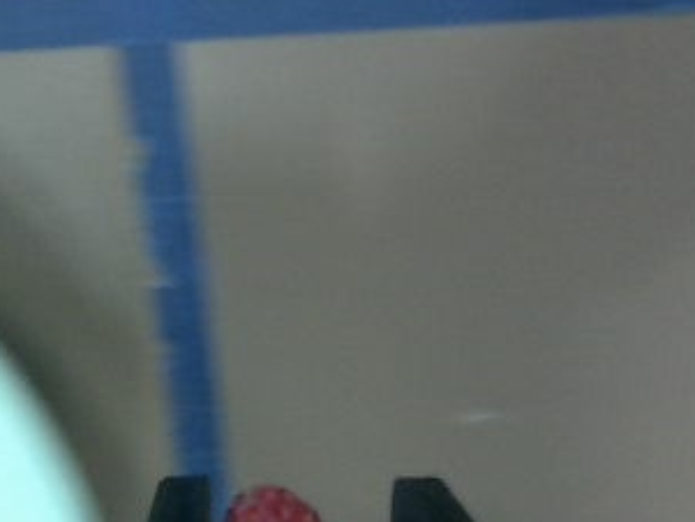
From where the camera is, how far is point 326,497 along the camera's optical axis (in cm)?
19.7

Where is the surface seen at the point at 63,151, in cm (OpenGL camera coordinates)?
(-4.6, 1.8, -17.1)

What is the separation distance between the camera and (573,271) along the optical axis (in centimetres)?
18.1

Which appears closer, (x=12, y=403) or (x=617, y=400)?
(x=12, y=403)

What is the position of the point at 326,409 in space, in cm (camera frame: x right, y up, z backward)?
(-0.4, -2.6, -19.1)

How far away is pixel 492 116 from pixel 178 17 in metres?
0.051

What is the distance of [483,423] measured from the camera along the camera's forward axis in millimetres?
192

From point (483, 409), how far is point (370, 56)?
0.213 ft

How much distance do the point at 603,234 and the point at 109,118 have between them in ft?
0.266

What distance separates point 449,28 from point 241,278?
2.05 inches

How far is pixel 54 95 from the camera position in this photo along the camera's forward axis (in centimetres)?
16.8

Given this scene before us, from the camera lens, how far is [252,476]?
19.5cm

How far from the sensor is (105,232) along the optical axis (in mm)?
177

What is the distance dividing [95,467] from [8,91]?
7.0 cm

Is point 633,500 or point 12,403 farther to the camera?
point 633,500

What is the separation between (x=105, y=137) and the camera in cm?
17.1

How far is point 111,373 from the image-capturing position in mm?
186

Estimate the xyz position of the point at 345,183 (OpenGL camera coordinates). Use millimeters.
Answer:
(-1, 12, -175)

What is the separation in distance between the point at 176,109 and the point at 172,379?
48 mm

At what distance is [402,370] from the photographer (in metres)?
0.188
